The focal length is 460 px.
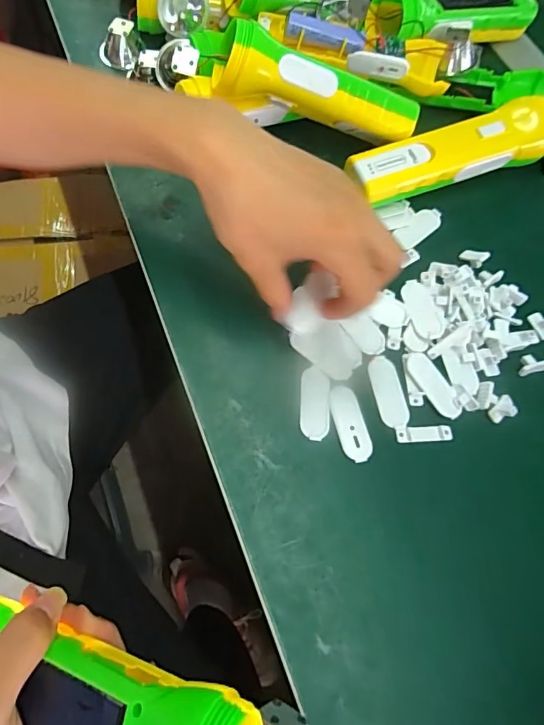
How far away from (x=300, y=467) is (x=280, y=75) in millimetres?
273

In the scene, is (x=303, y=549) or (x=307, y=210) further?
(x=303, y=549)

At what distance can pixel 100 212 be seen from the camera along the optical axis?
2.985 feet

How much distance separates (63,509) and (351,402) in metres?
0.261

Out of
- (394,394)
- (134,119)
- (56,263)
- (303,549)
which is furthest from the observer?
(56,263)

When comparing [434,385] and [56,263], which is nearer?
[434,385]

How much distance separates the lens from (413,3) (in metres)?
0.376

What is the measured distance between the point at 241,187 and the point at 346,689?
0.932 ft

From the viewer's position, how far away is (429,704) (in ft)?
0.968

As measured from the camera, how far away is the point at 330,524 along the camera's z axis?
1.011 feet

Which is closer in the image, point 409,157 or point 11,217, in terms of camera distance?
point 409,157

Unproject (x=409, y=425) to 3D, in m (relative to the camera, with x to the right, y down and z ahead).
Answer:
(0.089, 0.040, 0.332)

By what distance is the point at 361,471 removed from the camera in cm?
31.9

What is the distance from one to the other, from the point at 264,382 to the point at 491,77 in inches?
13.97

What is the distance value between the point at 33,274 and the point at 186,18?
0.613 m

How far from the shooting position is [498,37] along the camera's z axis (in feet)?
1.457

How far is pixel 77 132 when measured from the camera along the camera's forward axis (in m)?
0.245

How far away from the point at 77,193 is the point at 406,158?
80.1 cm

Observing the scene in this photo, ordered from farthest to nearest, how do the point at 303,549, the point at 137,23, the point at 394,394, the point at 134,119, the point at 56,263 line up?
the point at 56,263
the point at 137,23
the point at 394,394
the point at 303,549
the point at 134,119

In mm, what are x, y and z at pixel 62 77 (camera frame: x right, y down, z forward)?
(-125, -171, 241)

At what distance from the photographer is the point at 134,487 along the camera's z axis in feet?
3.266

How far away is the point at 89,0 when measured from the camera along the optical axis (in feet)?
1.347

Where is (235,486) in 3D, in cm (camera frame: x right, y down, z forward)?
(-2.6, 7.7, 30.4)
